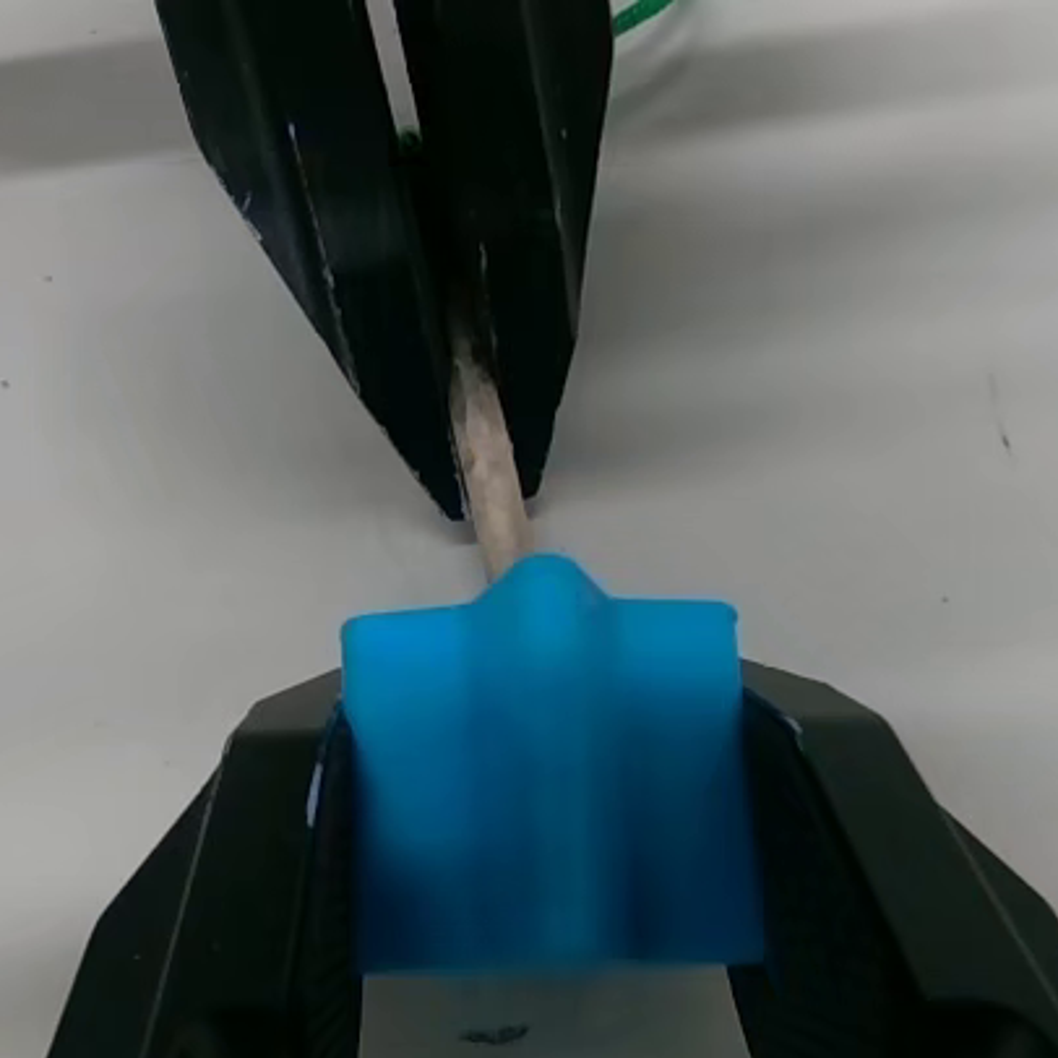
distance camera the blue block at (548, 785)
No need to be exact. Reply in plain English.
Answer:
The z-distance from the camera to the blue block at (548, 785) is 7 cm.
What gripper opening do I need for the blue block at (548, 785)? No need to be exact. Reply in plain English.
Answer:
The blue block at (548, 785) has a width of 3 cm.
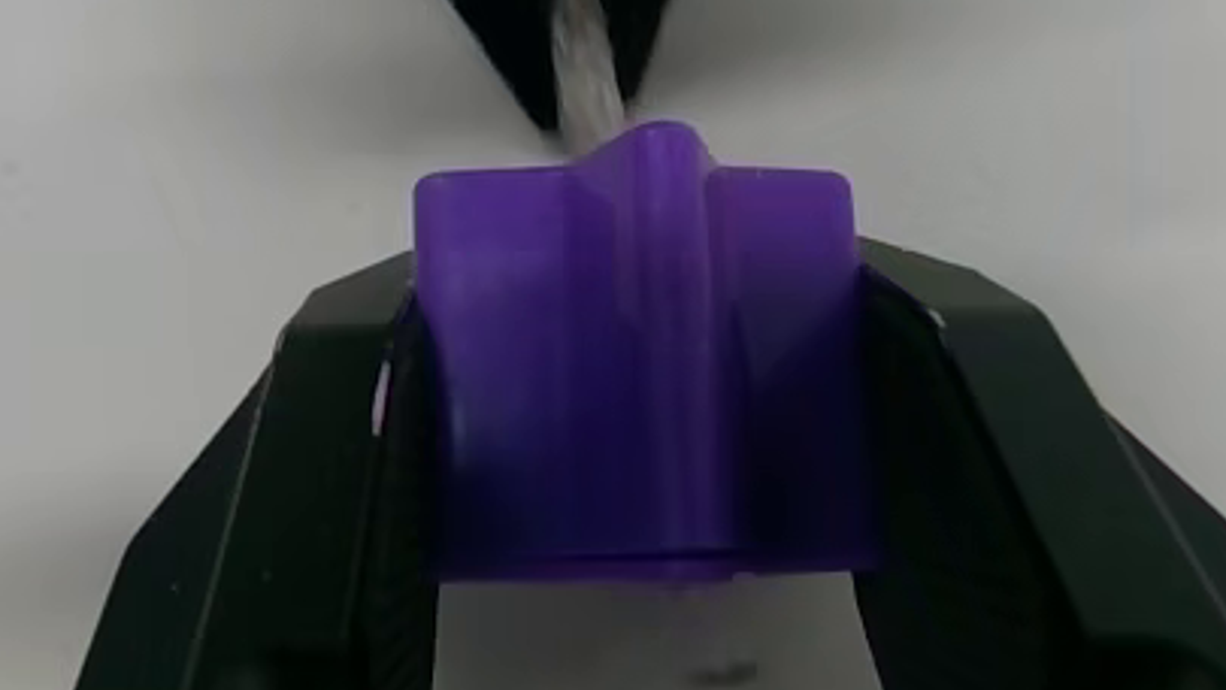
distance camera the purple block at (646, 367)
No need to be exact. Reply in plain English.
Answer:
The z-distance from the camera to the purple block at (646, 367) is 8 cm.
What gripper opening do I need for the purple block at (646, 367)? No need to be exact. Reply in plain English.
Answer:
The purple block at (646, 367) has a width of 3 cm.
